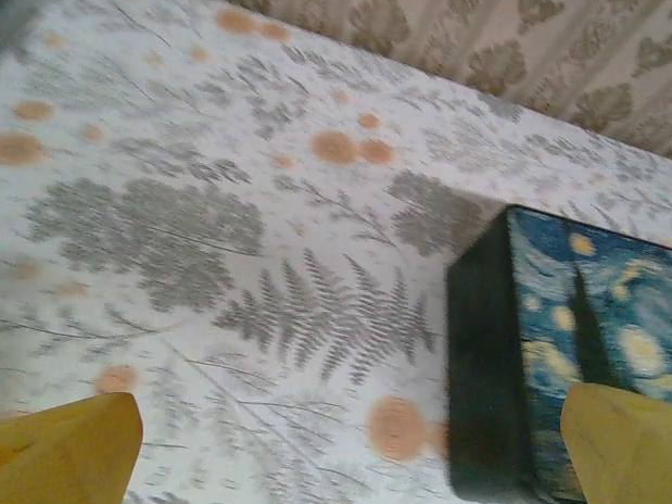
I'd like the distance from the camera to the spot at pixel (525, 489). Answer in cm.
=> 19.8 centimetres.
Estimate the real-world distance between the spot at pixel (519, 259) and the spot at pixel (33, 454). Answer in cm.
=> 25.2 centimetres.
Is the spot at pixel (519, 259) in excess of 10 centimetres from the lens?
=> Yep.
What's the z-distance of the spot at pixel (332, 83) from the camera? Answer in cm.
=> 42.6 centimetres.
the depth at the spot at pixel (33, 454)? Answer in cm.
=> 6.7 centimetres.
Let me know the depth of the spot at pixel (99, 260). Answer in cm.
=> 28.0 centimetres.
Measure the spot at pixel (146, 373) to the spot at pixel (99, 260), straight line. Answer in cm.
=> 8.4 centimetres.
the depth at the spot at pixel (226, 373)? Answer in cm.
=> 26.6 centimetres.
